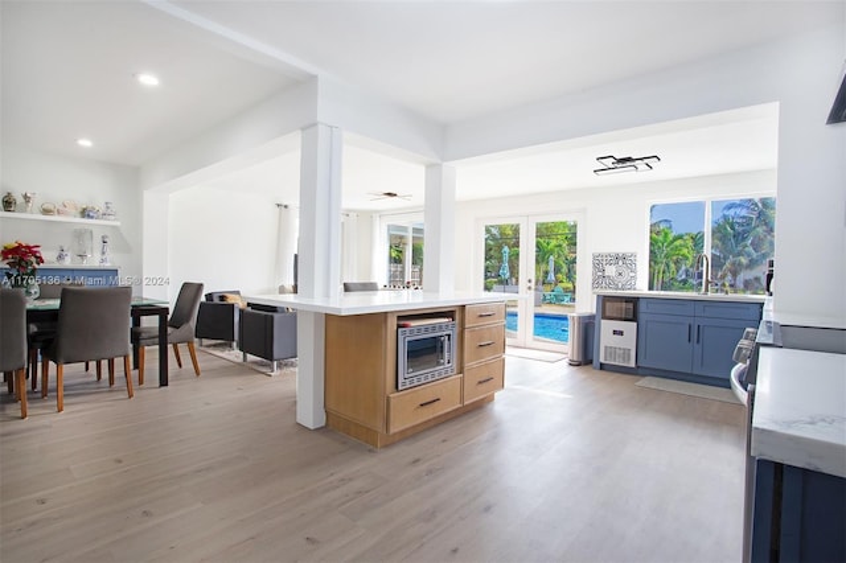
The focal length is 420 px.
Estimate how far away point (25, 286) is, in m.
3.51
